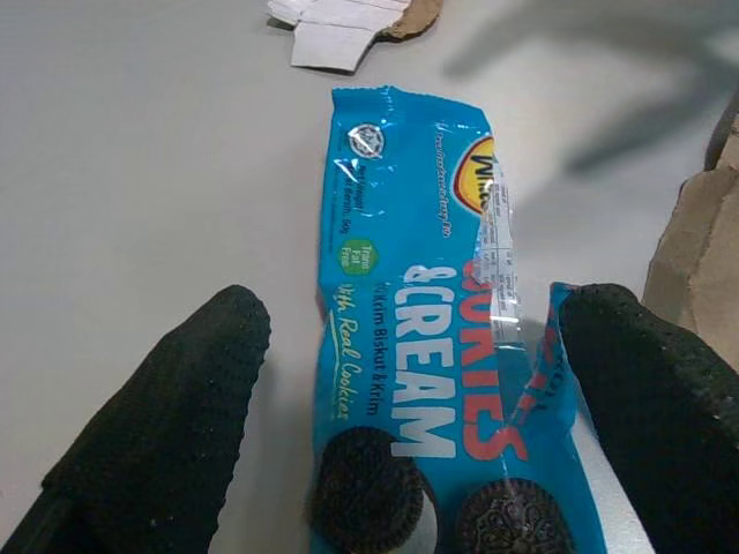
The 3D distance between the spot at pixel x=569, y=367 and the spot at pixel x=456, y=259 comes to 39 mm.
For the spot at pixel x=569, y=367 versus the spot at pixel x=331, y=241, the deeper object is the spot at pixel x=331, y=241.
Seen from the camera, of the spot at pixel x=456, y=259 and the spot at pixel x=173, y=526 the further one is the spot at pixel x=456, y=259.
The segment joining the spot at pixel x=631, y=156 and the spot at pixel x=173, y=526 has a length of 183 mm.
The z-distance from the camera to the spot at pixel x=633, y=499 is 76 mm.
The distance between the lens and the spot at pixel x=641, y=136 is 178 mm.
